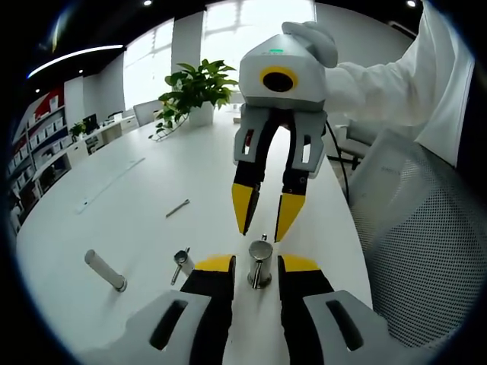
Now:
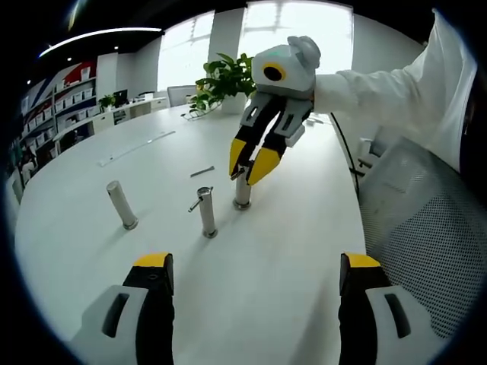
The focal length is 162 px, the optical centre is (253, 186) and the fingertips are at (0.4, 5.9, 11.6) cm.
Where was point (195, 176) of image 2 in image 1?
[171, 216]
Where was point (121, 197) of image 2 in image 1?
[101, 264]
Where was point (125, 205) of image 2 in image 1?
[107, 270]
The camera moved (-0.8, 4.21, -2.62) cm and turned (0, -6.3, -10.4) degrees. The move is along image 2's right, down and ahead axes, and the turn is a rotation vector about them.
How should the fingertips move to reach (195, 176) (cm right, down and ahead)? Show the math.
In image 1: (171, 216)
Lens distortion: small
Corrected for the turn = (171, 216) rotated by (0, 6.3, 10.4) degrees = (188, 202)
Shift in y = 202 - 176 = 26 px
Pixels from centre = 202 - 186 = 16 px
Depth = (focal length * move down - pixels from centre * move ahead) / shift = (162 * 4.21 - 16 * (-2.62)) / 26 = (682.02 - (-41.92)) / 26 = 723.94 / 26 = 27.8 cm
Right of the camera ≈ -10.6 cm
Down from the camera ≈ -1.7 cm
Offset = (right, down, depth) - fingertips = (-10.6, -1.7, 27.8) - (0.4, 5.9, 11.6) = (-11.0, -7.6, 16.2) cm
Would the fingertips close on that exact spot? no
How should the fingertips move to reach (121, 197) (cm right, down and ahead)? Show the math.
In image 1: (101, 264)
Lens distortion: too large to triangulate
Estimated depth ≈ 14.2 cm
Right of the camera ≈ -15.5 cm
Down from the camera ≈ 1.3 cm
Offset = (right, down, depth) - fingertips = (-15.5, 1.3, 14.2) - (0.4, 5.9, 11.6) = (-15.9, -4.6, 2.6) cm
Would the fingertips close on that exact spot? no
